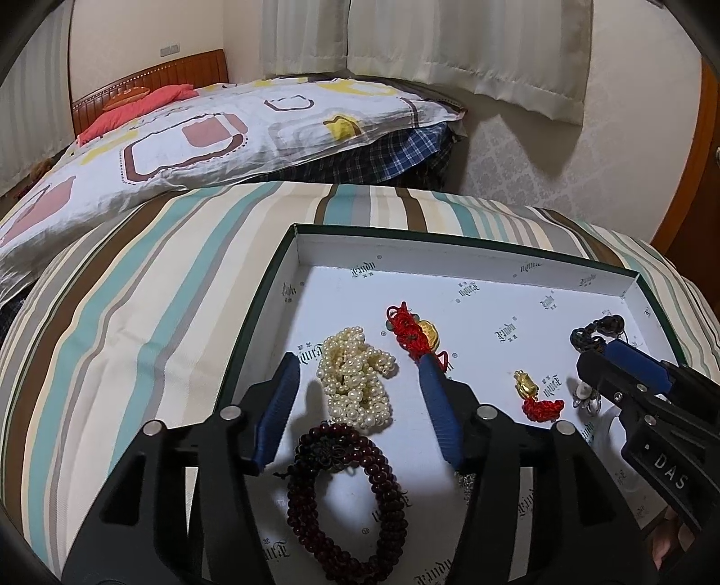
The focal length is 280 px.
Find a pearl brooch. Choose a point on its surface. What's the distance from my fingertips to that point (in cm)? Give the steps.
Where the fingertips would meet: at (359, 362), depth ≈ 13.1 cm
Pearl brooch: at (358, 403), depth ≈ 11.8 cm
Ahead = object depth - fingertip depth = 11.8 - 13.1 = -1.3 cm
Right of the fingertips ≈ 0.0 cm
Down from the fingertips ≈ 1.6 cm
Distance = √(ahead² + right² + down²) = √((-1.3)² + 0.0² + 1.6²) = 2.1 cm
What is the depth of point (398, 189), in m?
0.340
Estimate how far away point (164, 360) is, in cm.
13.5
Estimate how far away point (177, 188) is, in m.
0.348
